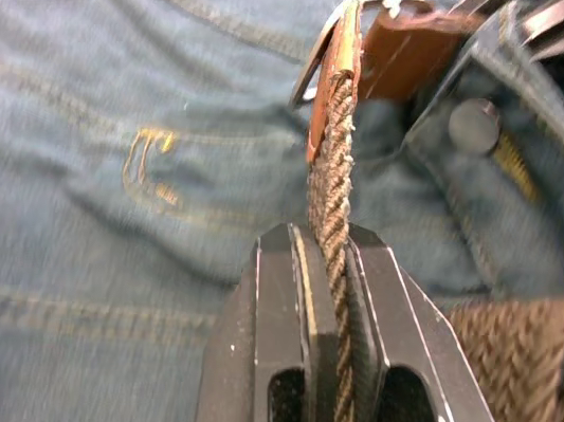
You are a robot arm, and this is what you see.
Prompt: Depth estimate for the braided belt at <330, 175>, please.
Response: About 7.9 centimetres

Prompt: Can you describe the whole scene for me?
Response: A gripper with two dark jaws reaches in from the bottom and pinches a brown woven strap that has a smooth brown end piece and some metal at the top. Faded blue denim fills the background, with yellow stitching on the left and a round metal button on the right. More brown woven material shows in the lower right corner.

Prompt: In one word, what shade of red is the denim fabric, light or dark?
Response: Blue

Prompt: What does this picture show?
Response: A dark two-jawed gripper is holding a brown braided belt over a piece of blue denim clothing.

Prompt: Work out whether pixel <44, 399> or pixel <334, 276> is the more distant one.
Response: Pixel <44, 399>

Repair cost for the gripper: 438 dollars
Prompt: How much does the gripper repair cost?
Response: The gripper repair costs 438 dollars.

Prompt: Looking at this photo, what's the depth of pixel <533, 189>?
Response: About 11.4 centimetres

